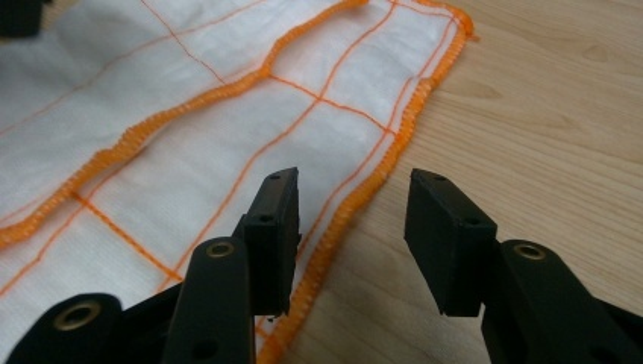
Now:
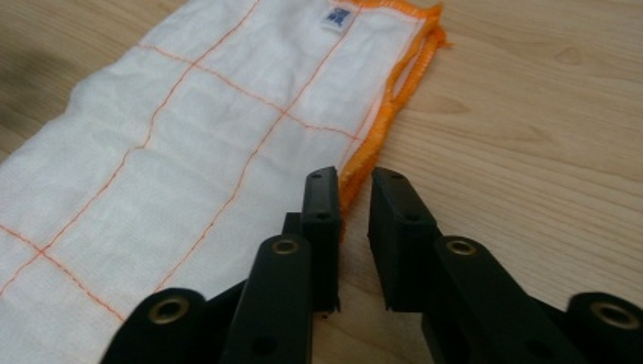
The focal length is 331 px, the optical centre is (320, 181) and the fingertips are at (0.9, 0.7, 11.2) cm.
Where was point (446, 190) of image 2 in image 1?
[481, 167]
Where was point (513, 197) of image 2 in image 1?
[545, 178]
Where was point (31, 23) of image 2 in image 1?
out of view
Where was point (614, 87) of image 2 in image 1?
[638, 84]
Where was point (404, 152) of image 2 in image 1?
[440, 130]
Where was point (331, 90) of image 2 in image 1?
[363, 76]
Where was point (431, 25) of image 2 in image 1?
[462, 19]
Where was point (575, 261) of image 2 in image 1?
[604, 239]
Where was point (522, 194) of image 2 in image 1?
[553, 176]
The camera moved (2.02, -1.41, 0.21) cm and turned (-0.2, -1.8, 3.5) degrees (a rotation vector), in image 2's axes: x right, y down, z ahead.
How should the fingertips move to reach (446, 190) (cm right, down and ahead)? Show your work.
Match in image 1: (481, 167)
Lens distortion: small
With the camera's turn undone = (481, 167) rotated by (0.2, 1.8, -3.5) degrees = (493, 155)
Parallax in x = 493 − 446 = 47 px
Pixels from centre = 493 − 320 = 173 px
Depth = (focal length × move right − pixels from centre × move ahead) / parallax = (331 × 2.02 − 173 × 0.21) / 47 = (668.62 − 36.33) / 47 = 632.29 / 47 = 13.5 cm
Right of the camera = (x − centre x) × depth / focal length = (446 − 320) × 13.5 / 331 = 5.1 cm
Down from the camera = (y − centre y) × depth / focal length = (190 − 181) × 13.5 / 331 = 0.4 cm
From the fingertips = (right, down, depth) − fingertips = (5.1, 0.4, 13.5) − (0.9, 0.7, 11.2) = (4.2, -0.3, 2.3) cm
If I closed now, would that point be between the fingertips? no
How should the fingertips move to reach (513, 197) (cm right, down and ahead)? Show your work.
Match in image 1: (545, 178)
Lens distortion: small
With the camera's turn undone = (545, 178) rotated by (0.2, 1.8, -3.5) degrees = (560, 162)
Parallax in x = 560 − 513 = 47 px
Pixels from centre = 560 − 320 = 240 px
Depth = (focal length × move right − pixels from centre × move ahead) / parallax = (331 × 2.02 − 240 × 0.21) / 47 = (668.62 − 50.4) / 47 = 618.22 / 47 = 13.2 cm
Right of the camera = (x − centre x) × depth / focal length = (513 − 320) × 13.2 / 331 = 7.7 cm
Down from the camera = (y − centre y) × depth / focal length = (197 − 181) × 13.2 / 331 = 0.6 cm
From the fingertips = (right, down, depth) − fingertips = (7.7, 0.6, 13.2) − (0.9, 0.7, 11.2) = (6.8, -0.1, 2.0) cm
If I closed now, would that point be between the fingertips? no
